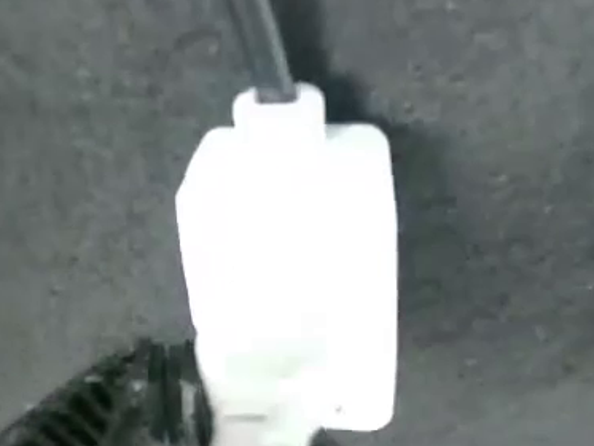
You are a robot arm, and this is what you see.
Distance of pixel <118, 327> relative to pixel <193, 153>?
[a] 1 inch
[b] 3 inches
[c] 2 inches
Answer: c
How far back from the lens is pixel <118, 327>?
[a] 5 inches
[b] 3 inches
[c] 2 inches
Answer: a
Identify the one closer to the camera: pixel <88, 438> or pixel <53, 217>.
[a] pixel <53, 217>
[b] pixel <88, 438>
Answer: b
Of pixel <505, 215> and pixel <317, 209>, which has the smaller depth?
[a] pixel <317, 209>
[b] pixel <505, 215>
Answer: a
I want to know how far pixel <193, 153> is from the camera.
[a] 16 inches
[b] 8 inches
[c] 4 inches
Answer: c
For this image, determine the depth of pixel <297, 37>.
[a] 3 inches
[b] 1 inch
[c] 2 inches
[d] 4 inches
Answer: d
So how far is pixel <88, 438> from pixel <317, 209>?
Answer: 2 inches
